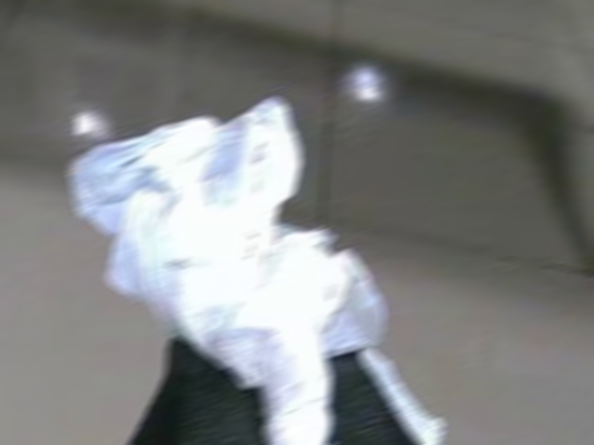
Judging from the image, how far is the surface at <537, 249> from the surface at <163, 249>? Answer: 1047 mm
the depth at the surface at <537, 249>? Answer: 1067 mm
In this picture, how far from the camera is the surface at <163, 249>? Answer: 82 mm
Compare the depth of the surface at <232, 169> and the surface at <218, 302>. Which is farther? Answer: The surface at <232, 169>
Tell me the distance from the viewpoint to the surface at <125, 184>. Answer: 99 mm
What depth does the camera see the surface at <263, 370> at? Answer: 69 mm
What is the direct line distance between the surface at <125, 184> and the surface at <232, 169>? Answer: 16 mm
